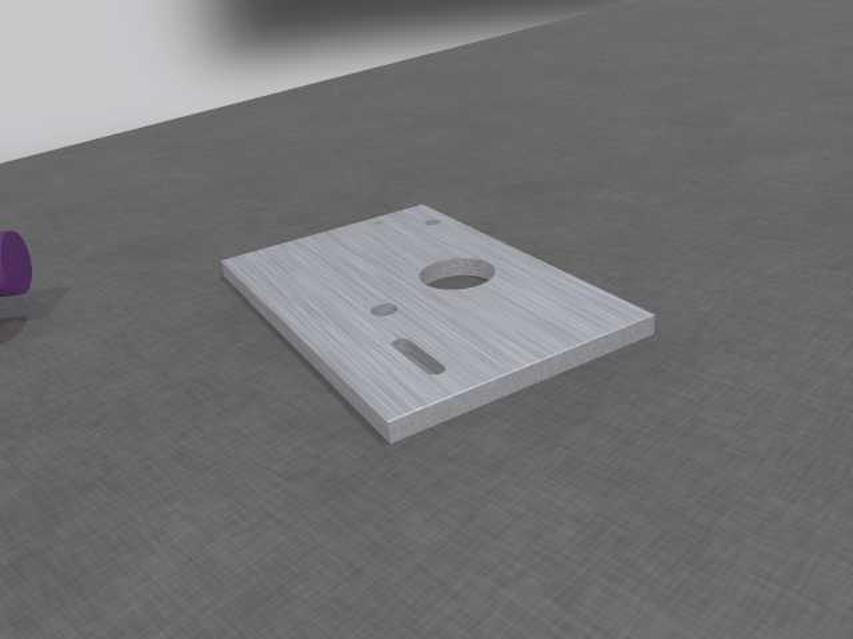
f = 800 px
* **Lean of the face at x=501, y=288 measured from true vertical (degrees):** 90
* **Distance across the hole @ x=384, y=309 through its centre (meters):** 0.012
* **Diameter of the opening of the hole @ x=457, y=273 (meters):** 0.036
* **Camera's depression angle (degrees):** 27
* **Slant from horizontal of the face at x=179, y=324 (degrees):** 0
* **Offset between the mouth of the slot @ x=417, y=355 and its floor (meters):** 0.007
